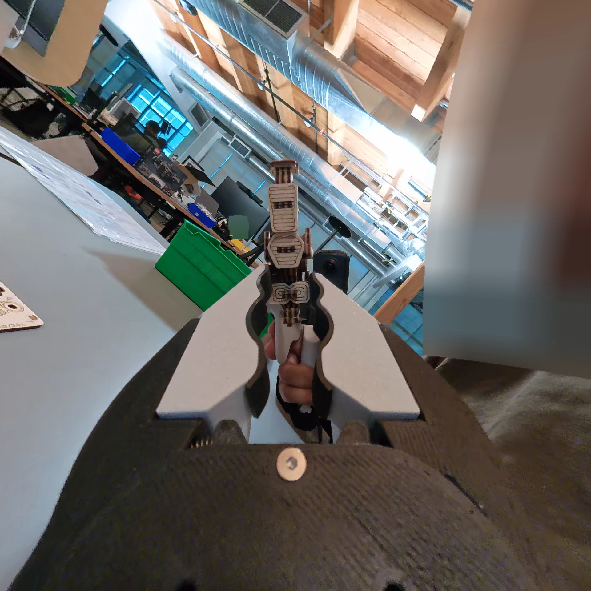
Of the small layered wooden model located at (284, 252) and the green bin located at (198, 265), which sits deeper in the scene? Probably the green bin.
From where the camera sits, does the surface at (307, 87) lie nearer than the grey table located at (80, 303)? Nope.
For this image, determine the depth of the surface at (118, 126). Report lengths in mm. Looks like 2942 millimetres.
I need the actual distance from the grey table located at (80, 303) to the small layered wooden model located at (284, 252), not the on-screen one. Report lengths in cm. Around 22 centimetres.
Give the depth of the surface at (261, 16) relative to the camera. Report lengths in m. About 2.43 metres from the camera.
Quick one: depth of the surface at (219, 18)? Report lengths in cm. 289 centimetres or so.
